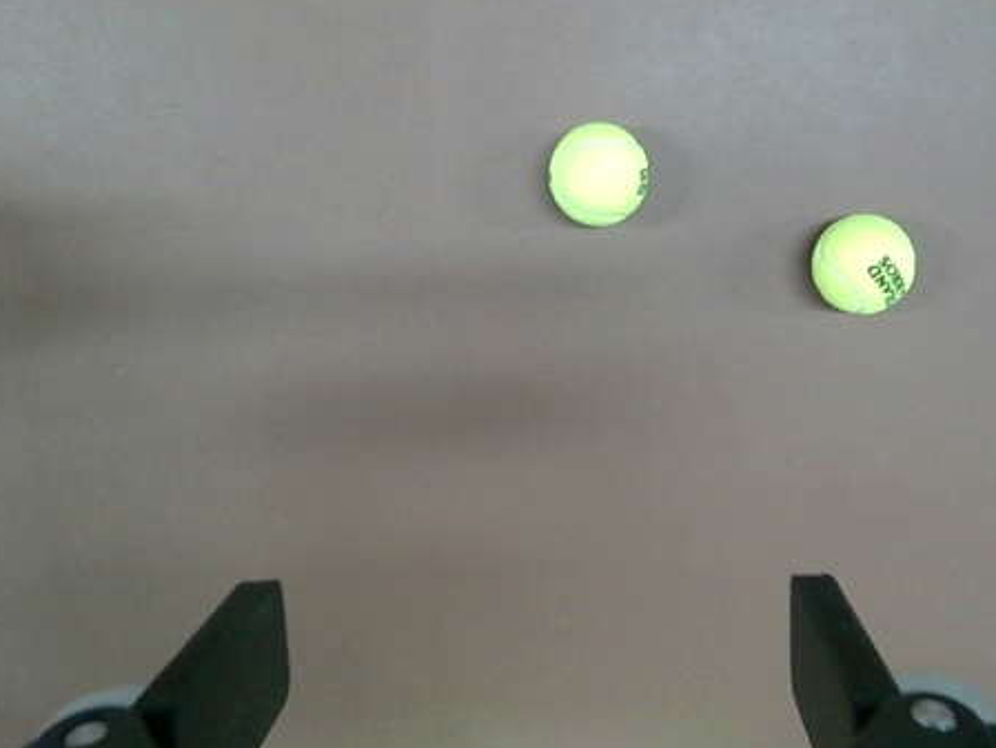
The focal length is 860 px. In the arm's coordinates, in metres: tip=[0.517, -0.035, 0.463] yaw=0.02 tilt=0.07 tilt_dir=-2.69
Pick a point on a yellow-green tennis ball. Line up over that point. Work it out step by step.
Yellow-green tennis ball: at (597, 163)
Where the gripper would land: (616, 267)
Gap right in the image: about -0.009 m
Gap up in the image: about 0.075 m
Image right, in the arm's axes = (cos(yaw), sin(yaw)) = (cos(0.02), sin(0.02)) = (1.000, 0.020)
Image up, in the arm's axes = (-sin(yaw), cos(yaw)) = (-0.020, 1.000)
Move = gap right * image right + gap up * image up = -0.009 * (1.000, 0.020) + 0.075 * (-0.020, 1.000) = (-0.010, 0.075) m
New position = tip + move = (0.517, -0.035) + (-0.010, 0.075) = (0.507, 0.040) m
Distance to move = sqrt((-0.010)^2 + 0.075^2) = 0.076 m
Lined up before moving (within 0.02 m)? 0.076 >= 0.02, so no
